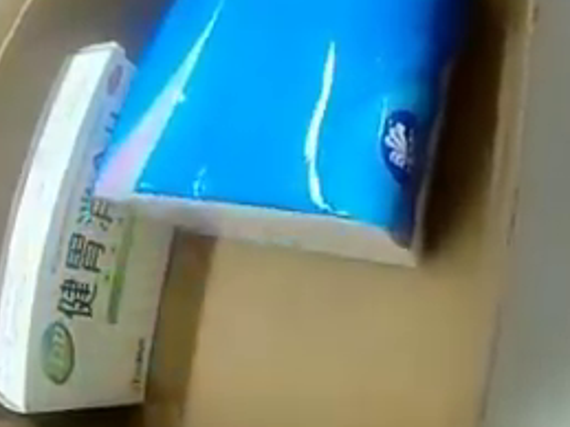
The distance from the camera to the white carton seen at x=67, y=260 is 0.133 meters.
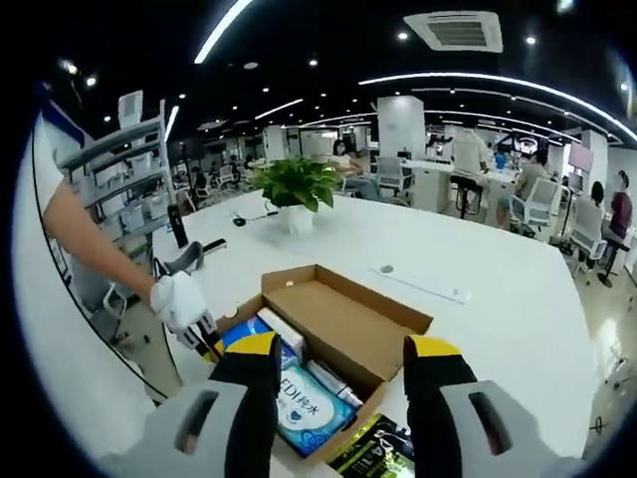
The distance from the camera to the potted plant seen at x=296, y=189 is 0.759 meters.
